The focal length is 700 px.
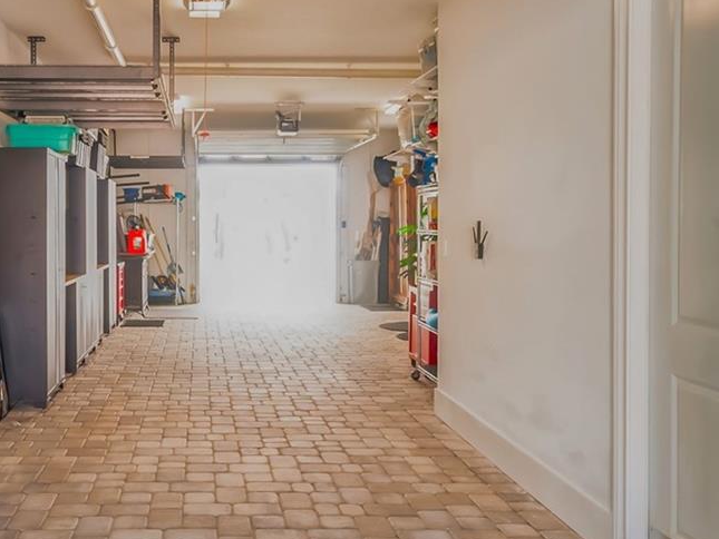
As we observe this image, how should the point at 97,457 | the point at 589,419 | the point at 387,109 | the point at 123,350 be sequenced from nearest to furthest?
1. the point at 589,419
2. the point at 97,457
3. the point at 123,350
4. the point at 387,109

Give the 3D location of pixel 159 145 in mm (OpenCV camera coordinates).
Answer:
(-3280, -2029, 10741)

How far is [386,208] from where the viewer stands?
12205 mm

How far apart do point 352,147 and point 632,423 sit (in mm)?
9305

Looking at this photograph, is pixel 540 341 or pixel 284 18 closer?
pixel 540 341

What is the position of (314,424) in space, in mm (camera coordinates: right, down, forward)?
(-360, 1033, 4865)

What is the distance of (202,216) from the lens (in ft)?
39.1

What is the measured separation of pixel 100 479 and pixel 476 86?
3.03 meters

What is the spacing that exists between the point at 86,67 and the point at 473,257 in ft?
8.36

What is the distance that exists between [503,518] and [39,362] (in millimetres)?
3190

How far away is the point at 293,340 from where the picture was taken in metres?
8.42

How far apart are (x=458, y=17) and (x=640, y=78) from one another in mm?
1861

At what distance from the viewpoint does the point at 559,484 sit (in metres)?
3.44

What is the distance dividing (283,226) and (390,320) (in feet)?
11.0

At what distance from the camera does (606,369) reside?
3033 mm

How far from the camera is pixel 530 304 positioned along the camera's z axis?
365 cm

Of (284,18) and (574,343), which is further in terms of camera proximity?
(284,18)

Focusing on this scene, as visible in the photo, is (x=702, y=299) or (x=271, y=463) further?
(x=271, y=463)

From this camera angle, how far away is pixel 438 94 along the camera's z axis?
509 centimetres

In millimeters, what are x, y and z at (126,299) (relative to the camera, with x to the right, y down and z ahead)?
(-3579, 436, 10114)

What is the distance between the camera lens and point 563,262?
332cm

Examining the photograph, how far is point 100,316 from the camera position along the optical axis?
7.53m

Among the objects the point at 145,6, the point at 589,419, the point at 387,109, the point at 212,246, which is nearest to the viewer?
the point at 589,419
